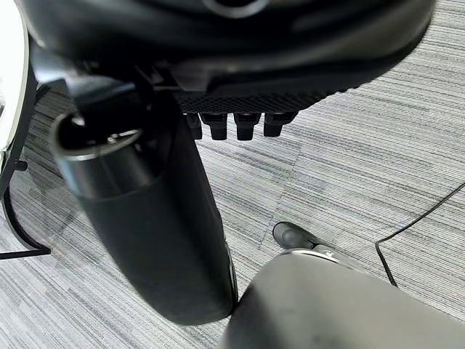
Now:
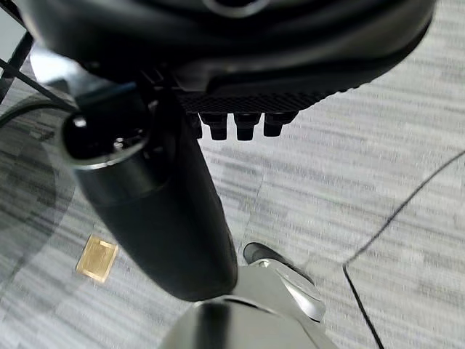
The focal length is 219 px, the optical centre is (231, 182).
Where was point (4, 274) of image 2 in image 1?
[55, 228]
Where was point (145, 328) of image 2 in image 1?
hidden
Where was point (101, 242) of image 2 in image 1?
hidden
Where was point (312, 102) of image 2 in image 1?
on the gripper
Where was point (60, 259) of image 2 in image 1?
hidden
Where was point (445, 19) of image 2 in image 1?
out of view
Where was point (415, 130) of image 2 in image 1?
out of view
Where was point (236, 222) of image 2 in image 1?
[268, 194]
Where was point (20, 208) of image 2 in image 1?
hidden
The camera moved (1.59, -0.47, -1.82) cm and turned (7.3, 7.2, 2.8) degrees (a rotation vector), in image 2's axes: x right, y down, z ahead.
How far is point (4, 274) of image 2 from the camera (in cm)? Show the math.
In image 1: (55, 228)
Lens distortion: small
With the camera's turn undone = (55, 228) rotated by (-7.3, -7.2, -2.8) degrees = (-1, 277)
Shift in x = -1 - 4 = -5 px, too small to triangulate
Estimated depth ≈ 76.1 cm
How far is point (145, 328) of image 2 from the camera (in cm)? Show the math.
In image 1: hidden, so can't triangulate
Estimated depth ≈ 61.1 cm
